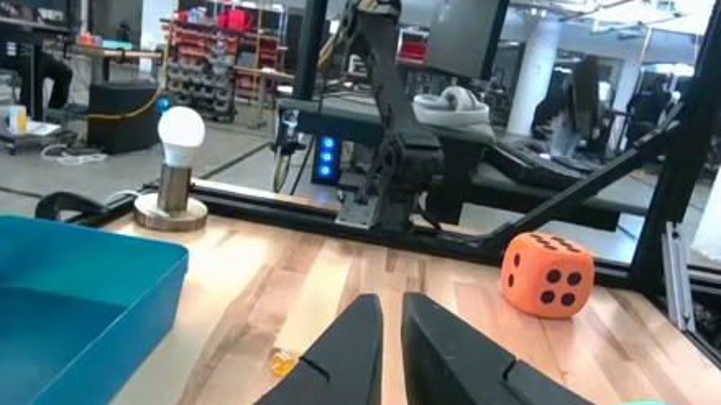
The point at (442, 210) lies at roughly 111.4 centimeters from the camera.
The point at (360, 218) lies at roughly 80.1 centimeters from the camera.
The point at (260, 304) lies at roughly 53.3 centimeters from the camera.
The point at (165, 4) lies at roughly 478.0 centimeters from the camera.
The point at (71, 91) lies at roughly 451.8 centimeters from the camera.
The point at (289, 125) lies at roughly 122.5 centimeters from the camera.
